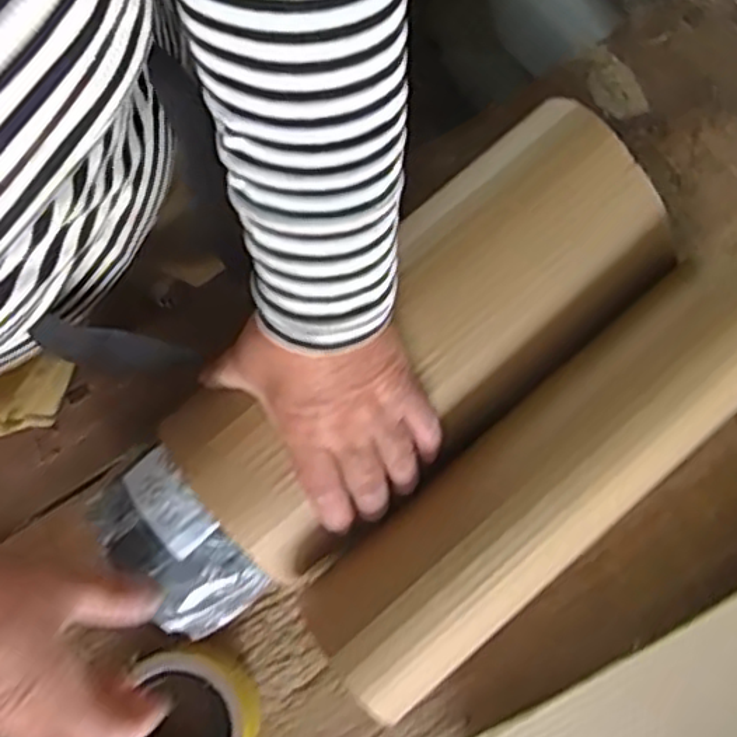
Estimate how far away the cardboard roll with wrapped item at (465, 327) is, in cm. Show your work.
Edges: (137, 575), (634, 158)
Actual size ~ 42.1 cm
Apparent size = sqrt((634 - 137)**2 + (575 - 158)**2) = 649 px
Focal length ~ 800 px
Depth = focal length * actual size / apparent size = 800 * 42.1 / 649 = 51.9 cm
